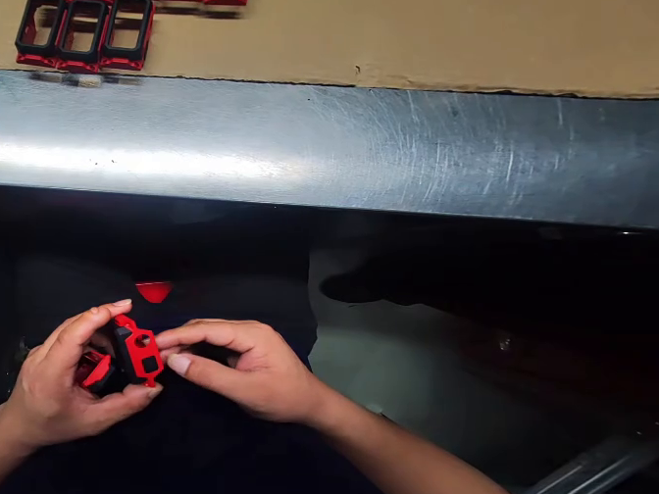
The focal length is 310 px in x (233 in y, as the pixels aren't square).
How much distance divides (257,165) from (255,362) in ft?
0.62

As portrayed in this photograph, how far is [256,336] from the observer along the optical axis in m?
0.22

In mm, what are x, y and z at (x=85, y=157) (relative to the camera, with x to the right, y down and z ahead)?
(-161, -97, 194)

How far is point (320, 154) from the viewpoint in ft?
0.94

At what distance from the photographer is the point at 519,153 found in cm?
36.1

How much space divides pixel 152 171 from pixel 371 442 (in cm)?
29.6

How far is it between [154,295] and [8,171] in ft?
1.20

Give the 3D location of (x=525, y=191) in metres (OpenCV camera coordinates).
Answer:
(0.125, -0.054, 0.363)

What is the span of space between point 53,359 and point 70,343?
0.02m

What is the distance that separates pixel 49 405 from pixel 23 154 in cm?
24.4

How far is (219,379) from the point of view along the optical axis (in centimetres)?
19.0

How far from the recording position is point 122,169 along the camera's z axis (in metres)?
0.21

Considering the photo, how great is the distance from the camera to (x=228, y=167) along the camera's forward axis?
251 millimetres

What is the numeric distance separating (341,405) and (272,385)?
0.07m

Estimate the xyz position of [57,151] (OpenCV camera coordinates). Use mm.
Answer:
(-181, -104, 183)

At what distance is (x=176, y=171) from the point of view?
0.23m

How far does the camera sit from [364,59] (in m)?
0.30

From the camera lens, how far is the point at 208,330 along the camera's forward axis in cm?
21.0
